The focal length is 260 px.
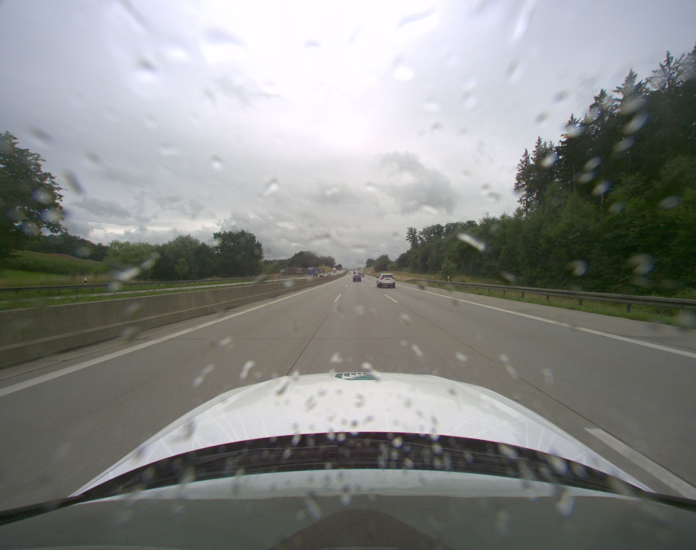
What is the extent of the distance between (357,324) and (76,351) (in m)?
6.40

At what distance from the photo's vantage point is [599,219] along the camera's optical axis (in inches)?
1396

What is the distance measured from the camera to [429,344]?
558 centimetres

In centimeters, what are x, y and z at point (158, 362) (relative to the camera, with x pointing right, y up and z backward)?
(-347, -157, -464)

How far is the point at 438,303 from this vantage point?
1368cm

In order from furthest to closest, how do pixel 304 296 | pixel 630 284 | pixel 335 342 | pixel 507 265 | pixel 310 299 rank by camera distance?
1. pixel 507 265
2. pixel 630 284
3. pixel 304 296
4. pixel 310 299
5. pixel 335 342

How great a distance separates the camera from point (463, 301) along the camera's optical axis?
14558 mm

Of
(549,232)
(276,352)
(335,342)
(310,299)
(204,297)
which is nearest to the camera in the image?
(276,352)

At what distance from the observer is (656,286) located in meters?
27.9

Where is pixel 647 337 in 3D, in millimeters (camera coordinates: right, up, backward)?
(6795, -1468, -6000)

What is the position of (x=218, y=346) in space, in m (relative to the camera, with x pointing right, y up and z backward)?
(-2.92, -1.56, -5.68)

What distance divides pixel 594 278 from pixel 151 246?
284ft

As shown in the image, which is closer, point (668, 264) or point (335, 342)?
point (335, 342)

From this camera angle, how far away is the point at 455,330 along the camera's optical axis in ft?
22.9

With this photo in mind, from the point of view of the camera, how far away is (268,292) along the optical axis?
1844 cm

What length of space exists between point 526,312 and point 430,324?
196 inches

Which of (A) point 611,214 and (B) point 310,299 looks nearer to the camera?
(B) point 310,299

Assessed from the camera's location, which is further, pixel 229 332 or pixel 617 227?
pixel 617 227

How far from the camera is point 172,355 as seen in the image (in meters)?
4.92

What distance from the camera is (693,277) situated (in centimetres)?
2530

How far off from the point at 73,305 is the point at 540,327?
1157 cm

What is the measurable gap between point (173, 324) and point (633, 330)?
13278 millimetres

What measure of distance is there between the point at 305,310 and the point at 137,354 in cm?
666
